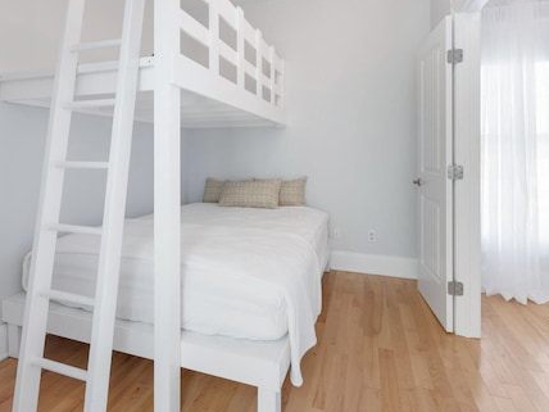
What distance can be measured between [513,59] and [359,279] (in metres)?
2.13

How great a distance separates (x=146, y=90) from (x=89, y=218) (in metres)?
1.34

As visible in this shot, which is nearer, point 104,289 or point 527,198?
point 104,289

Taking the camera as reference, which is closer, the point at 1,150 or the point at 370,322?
the point at 1,150

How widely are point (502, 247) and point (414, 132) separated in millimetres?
1130

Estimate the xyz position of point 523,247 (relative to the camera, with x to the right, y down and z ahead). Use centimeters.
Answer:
(187, 29, 273)

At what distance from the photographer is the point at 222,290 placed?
1384mm

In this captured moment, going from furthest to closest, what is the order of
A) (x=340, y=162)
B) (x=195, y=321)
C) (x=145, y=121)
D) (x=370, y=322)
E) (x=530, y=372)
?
1. (x=340, y=162)
2. (x=145, y=121)
3. (x=370, y=322)
4. (x=530, y=372)
5. (x=195, y=321)

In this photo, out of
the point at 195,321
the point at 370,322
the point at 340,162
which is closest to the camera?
the point at 195,321

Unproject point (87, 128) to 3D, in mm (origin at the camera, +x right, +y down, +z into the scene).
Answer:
(-1331, -549, 2182)

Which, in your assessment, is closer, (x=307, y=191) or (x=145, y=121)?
(x=145, y=121)

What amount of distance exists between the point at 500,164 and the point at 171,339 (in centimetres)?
272

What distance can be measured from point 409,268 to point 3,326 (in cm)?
305

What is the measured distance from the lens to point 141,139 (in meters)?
2.83

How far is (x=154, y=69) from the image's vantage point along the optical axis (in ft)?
4.04

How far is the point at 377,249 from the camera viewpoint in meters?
3.24

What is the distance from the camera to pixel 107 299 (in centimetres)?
119

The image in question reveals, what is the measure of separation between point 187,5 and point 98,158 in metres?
1.99

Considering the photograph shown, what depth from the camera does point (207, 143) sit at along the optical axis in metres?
3.59

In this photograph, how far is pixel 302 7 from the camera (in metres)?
3.17

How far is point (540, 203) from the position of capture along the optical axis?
2.73 meters

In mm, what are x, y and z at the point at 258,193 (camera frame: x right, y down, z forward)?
(-171, -135, 3135)

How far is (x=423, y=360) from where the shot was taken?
191 cm
